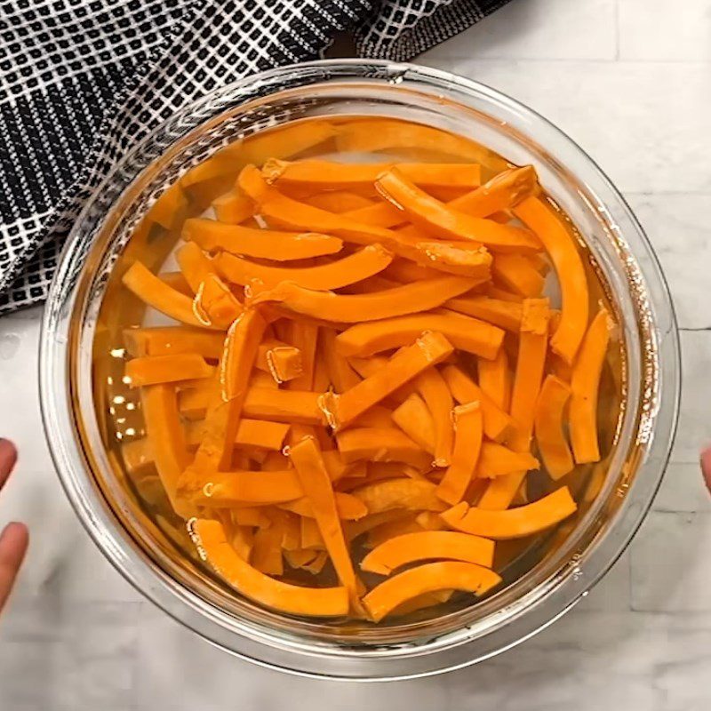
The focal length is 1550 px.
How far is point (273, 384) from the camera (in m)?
0.587
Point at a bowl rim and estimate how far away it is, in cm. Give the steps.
Location: (168, 584)
Endpoints: (57, 468), (670, 313)
Apparent size = sqrt((670 - 57)**2 + (468 - 313)**2) = 632 px
True size ~ 25.4 cm
Distance = focal length * true size / apparent size = 1550 * 25.4 / 632 = 62.3 cm
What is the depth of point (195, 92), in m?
0.648
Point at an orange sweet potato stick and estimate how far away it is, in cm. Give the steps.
Location: (364, 301)
Endpoints: (252, 303), (471, 287)
Apparent size = sqrt((471 - 252)**2 + (303 - 287)**2) = 220 px
True size ~ 8.2 cm
Distance = focal length * true size / apparent size = 1550 * 8.2 / 220 = 57.8 cm
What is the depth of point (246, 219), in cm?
60.5
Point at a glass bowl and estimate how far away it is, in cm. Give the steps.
Location: (187, 571)
Endpoints: (53, 296), (667, 456)
Apparent size = sqrt((667 - 53)**2 + (456 - 296)**2) = 635 px
True size ~ 25.6 cm
Distance = focal length * true size / apparent size = 1550 * 25.6 / 635 = 62.5 cm
